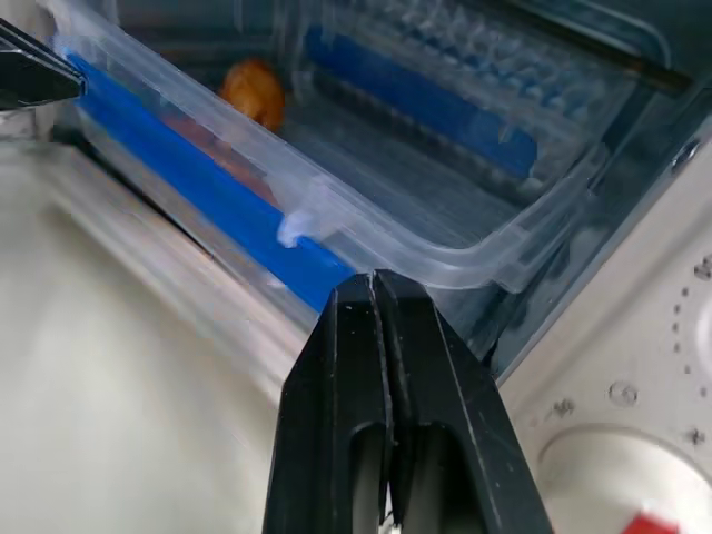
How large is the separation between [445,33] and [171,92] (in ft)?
0.703

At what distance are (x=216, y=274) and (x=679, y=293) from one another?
159mm

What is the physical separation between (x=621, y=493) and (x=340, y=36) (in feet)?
1.112

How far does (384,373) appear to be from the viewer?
6.4cm

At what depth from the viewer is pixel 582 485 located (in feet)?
0.380

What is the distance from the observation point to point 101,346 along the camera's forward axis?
0.198 m

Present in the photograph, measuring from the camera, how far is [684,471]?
0.101 meters

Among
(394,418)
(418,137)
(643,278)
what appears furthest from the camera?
(418,137)

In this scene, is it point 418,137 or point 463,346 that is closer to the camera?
point 463,346

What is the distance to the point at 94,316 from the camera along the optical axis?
20.7 centimetres

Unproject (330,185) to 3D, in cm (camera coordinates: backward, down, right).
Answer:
(-12.6, -2.3, -0.5)

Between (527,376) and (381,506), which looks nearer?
(381,506)

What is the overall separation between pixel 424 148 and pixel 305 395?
11.54 inches

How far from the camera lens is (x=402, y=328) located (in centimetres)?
7.0

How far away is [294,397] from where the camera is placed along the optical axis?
0.061 m

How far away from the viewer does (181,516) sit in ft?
0.508

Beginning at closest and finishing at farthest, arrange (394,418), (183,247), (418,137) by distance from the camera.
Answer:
(394,418)
(183,247)
(418,137)

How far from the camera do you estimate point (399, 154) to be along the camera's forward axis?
1.088ft

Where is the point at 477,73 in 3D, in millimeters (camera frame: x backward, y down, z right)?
(-299, -131, 88)

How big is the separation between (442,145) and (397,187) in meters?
0.047

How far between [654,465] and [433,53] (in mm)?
286

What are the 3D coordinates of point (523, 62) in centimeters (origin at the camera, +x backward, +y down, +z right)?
(-28.0, -13.1, 11.2)

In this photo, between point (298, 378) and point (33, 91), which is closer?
point (298, 378)
